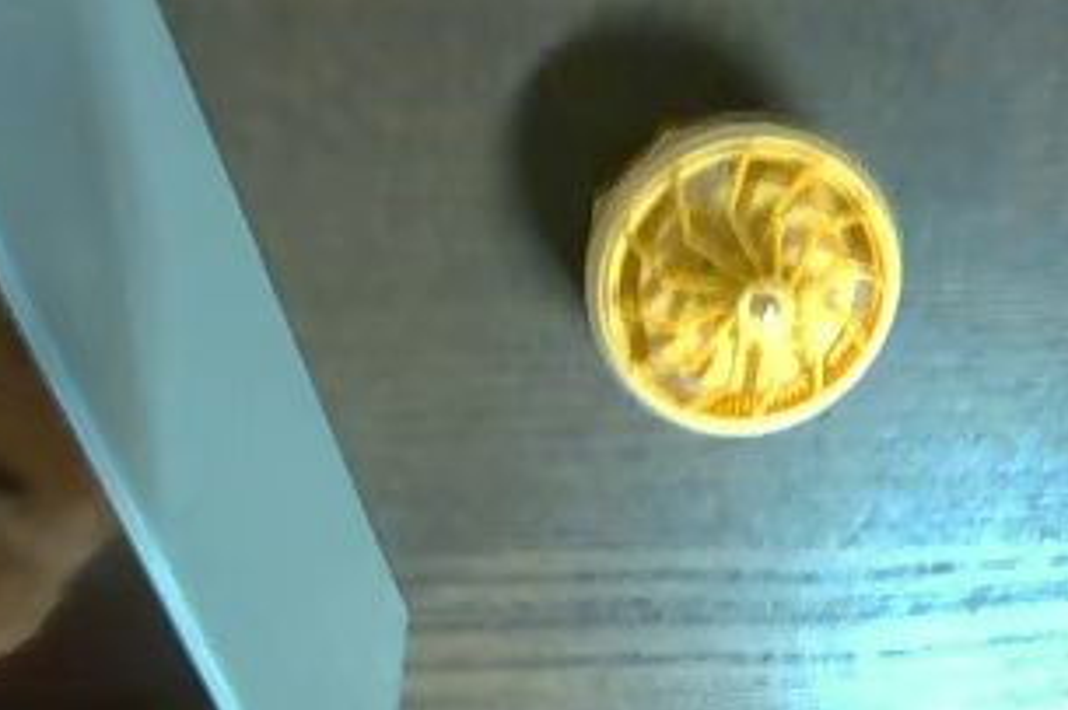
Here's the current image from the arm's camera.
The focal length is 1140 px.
Would the yellow toothed wheel-like toy go between two walls 10cm apart?
[A] Yes [B] No
A
How far away from the viewer does the yellow toothed wheel-like toy sit?
[A] 11.5cm [B] 7.3cm [C] 4.6cm [D] 18.3cm
D
